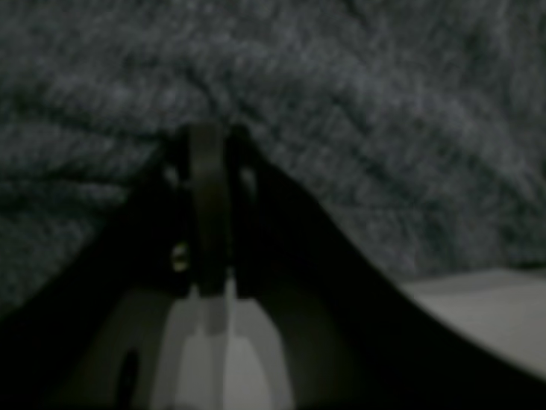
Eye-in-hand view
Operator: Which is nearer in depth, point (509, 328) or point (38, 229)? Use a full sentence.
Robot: Between point (509, 328) and point (38, 229), the one more in the foreground is point (38, 229).
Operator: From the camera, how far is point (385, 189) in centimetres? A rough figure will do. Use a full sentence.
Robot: In camera coordinates, point (385, 189) has a depth of 11 centimeters.
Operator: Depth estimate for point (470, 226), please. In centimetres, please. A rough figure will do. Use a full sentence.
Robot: The depth of point (470, 226) is 12 centimeters.
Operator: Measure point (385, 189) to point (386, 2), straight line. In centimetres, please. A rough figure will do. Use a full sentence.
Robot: The vector from point (385, 189) to point (386, 2) has a length of 5 centimeters.
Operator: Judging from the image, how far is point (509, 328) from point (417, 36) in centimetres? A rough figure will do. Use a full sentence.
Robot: Measured point to point, point (509, 328) and point (417, 36) are 9 centimeters apart.
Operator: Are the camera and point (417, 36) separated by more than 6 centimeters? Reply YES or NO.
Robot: YES
